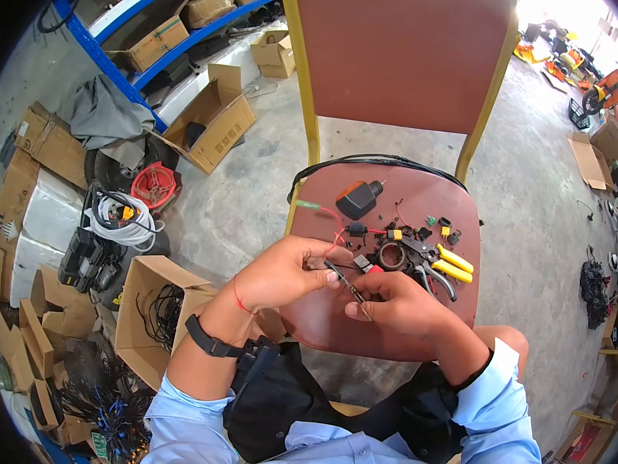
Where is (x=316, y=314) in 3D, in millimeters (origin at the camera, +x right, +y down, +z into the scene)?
(12, 142, 394)

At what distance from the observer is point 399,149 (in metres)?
0.97

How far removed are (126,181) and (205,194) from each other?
515mm

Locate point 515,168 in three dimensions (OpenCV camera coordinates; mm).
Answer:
(1038, -334, 831)

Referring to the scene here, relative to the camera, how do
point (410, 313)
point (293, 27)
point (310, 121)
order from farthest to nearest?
point (310, 121)
point (293, 27)
point (410, 313)

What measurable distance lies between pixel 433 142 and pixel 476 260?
31.27 inches

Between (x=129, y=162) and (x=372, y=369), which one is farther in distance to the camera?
(x=129, y=162)

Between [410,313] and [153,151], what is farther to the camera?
[153,151]

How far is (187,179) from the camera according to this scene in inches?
44.75

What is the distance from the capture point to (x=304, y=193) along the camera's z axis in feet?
1.58

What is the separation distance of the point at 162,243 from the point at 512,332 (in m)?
1.14

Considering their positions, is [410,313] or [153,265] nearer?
[410,313]

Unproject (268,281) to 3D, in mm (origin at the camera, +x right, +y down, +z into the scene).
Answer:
(-44, 54, 251)

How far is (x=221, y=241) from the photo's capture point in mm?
975

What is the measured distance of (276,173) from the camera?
102.4 cm

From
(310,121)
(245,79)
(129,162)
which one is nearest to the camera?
(310,121)

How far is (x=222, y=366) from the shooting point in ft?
0.85

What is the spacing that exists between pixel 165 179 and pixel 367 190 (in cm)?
110.6

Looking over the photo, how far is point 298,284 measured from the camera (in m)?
0.26

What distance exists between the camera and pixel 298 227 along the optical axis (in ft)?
1.54

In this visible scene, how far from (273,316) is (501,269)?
2.981ft

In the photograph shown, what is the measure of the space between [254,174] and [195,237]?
1.291 ft

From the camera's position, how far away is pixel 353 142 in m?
1.01
